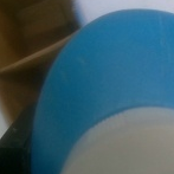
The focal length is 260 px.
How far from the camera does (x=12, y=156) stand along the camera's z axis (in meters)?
0.086

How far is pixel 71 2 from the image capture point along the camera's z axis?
0.393 meters

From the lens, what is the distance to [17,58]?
0.334m

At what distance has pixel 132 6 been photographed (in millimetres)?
382

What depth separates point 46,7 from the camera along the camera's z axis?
398 millimetres

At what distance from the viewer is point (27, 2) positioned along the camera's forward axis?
0.381 m

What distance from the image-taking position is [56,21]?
1.304 feet
